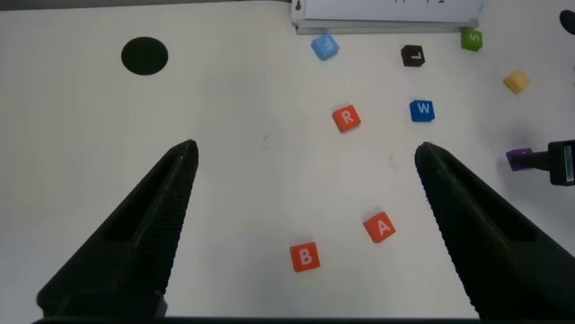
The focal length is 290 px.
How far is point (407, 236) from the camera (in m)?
0.392
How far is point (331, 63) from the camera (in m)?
0.440
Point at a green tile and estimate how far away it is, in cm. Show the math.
Position in the image: (471, 39)
Opposite edges: (471, 28), (471, 50)
Size in pixels = 50 - 28 = 22 px
Actual size ≈ 3.8 cm
Depth = focal length × actual size / size in pixels = 290 × 3.8 / 22 = 50.1 cm
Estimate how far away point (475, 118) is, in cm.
46.8
